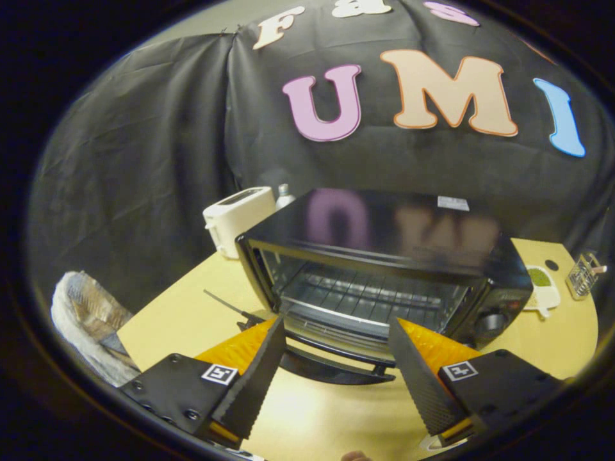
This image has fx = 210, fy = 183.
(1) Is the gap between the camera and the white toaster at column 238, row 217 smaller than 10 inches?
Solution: nope
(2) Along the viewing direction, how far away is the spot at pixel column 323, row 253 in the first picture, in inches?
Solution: 7.6 inches
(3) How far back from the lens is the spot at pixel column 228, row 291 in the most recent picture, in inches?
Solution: 17.1 inches
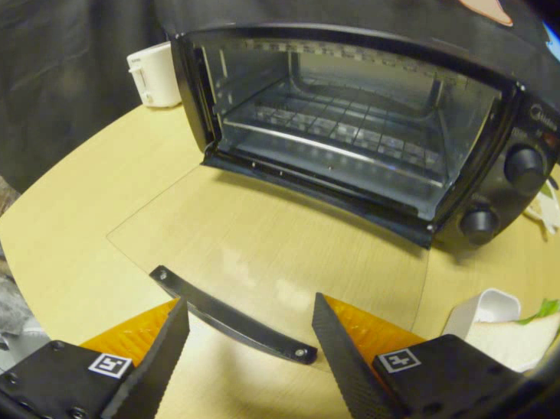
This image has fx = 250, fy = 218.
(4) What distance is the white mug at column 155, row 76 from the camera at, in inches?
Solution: 15.1 inches
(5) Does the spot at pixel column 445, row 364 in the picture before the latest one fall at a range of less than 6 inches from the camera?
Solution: yep
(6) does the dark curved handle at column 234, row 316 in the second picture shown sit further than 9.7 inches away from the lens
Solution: nope
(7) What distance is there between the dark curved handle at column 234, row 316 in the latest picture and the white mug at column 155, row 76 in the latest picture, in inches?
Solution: 19.5 inches
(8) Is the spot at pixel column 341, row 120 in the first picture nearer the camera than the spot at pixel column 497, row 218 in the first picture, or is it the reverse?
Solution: the spot at pixel column 497, row 218 in the first picture
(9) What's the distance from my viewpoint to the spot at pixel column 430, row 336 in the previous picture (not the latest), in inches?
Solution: 3.7 inches
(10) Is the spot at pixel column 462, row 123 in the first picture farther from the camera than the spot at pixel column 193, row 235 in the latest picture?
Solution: yep
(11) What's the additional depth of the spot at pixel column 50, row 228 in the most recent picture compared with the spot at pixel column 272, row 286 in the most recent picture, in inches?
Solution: 1.7 inches
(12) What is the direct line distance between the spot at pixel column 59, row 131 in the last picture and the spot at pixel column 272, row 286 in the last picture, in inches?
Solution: 31.9 inches
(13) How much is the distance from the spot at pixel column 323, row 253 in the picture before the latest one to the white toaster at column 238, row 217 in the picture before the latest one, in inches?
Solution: 14.8 inches
